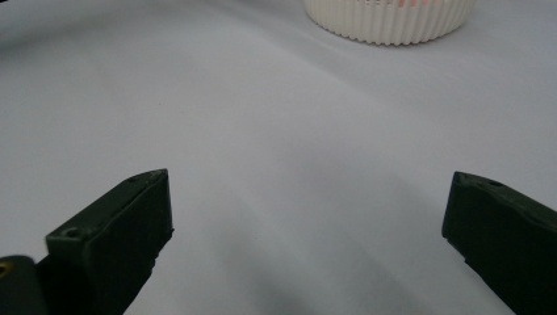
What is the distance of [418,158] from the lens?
156mm

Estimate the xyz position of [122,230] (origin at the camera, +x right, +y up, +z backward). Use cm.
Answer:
(-3.5, -1.7, -6.5)

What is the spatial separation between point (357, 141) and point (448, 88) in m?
0.08

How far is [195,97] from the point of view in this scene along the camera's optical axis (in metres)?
0.21

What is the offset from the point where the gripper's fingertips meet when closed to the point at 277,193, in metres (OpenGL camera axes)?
(-0.009, -0.013, -0.040)

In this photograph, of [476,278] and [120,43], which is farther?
[120,43]

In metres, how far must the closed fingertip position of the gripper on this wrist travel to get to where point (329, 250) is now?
0.04

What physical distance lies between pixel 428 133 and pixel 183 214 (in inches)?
5.75

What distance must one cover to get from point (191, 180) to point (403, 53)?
183mm

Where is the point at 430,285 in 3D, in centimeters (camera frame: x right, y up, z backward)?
(6.2, -5.2, -11.5)

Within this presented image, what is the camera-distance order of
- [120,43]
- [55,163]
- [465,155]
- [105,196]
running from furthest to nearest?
[120,43] > [55,163] > [465,155] > [105,196]

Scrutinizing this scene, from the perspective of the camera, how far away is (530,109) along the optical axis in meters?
0.17

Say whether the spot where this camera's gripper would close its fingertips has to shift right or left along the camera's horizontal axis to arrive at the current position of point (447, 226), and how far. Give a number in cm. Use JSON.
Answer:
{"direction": "right", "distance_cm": 4.0}

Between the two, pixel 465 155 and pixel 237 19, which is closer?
pixel 465 155

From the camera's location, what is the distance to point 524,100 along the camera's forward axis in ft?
0.57

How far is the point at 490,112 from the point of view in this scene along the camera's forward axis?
171 millimetres

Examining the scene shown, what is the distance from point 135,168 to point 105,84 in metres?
0.11

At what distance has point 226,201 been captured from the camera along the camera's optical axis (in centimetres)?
15.3

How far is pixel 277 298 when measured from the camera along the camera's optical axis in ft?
0.39

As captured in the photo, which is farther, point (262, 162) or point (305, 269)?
point (262, 162)

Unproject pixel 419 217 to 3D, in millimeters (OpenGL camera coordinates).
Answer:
(67, -28, -134)

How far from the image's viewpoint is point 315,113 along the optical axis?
7.39 inches

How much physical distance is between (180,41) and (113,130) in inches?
4.74

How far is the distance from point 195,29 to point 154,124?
0.447 feet

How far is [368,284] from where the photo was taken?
0.12 m

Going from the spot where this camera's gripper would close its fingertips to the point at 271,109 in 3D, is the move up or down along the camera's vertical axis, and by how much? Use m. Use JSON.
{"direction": "up", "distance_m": 0.039}

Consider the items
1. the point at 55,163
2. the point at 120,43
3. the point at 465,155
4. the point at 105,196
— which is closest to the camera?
the point at 105,196
